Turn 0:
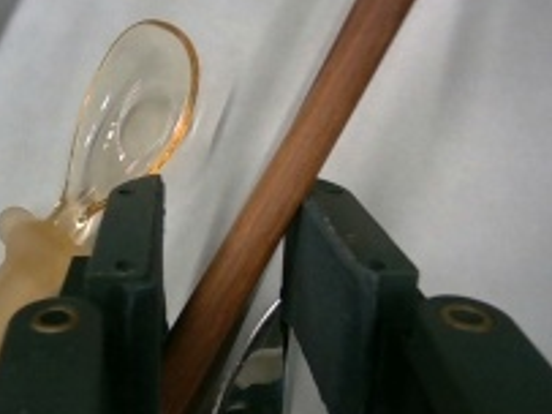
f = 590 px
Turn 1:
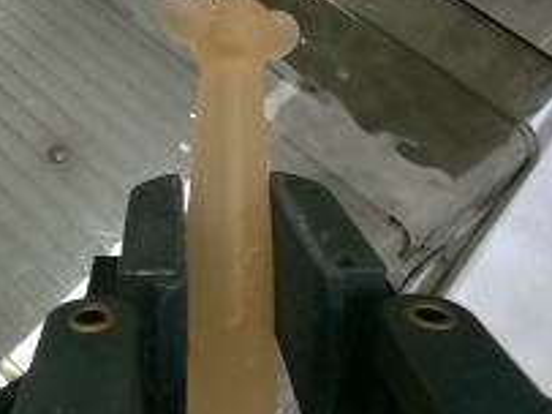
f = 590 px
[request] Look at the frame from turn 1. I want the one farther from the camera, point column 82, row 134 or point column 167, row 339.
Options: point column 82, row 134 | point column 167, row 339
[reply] point column 82, row 134
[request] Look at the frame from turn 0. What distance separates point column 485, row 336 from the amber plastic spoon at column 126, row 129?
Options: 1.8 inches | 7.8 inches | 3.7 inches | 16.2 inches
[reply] 3.7 inches
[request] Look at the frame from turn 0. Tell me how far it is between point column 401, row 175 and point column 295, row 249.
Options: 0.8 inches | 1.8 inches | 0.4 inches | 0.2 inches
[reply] 1.8 inches
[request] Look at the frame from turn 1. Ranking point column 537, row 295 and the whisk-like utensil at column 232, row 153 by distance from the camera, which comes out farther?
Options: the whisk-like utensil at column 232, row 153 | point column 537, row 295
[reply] point column 537, row 295
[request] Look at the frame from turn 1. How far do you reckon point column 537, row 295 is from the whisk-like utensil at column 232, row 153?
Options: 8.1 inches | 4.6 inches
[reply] 8.1 inches
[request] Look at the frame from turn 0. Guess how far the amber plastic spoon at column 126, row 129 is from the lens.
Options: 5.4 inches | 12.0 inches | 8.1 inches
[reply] 5.4 inches
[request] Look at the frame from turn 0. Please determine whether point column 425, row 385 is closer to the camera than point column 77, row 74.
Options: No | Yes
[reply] Yes
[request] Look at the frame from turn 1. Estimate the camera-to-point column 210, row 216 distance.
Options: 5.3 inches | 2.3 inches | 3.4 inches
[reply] 3.4 inches
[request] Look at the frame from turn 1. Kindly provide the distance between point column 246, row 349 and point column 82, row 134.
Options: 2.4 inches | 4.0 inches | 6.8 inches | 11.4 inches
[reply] 6.8 inches
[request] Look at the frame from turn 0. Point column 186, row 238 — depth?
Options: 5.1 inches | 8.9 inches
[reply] 5.1 inches
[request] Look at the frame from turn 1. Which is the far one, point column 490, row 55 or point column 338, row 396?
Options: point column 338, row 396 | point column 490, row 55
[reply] point column 490, row 55
